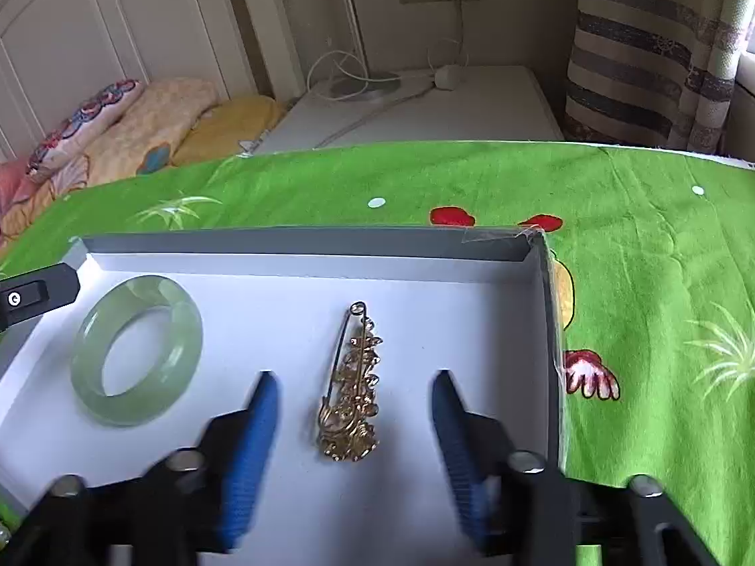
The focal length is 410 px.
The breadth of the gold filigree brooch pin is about 20 mm.
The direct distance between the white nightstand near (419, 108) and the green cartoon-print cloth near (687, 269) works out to 599 mm.
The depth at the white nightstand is 678 mm.
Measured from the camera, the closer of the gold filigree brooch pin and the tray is the gold filigree brooch pin.
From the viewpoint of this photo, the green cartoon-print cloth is 163 mm away.
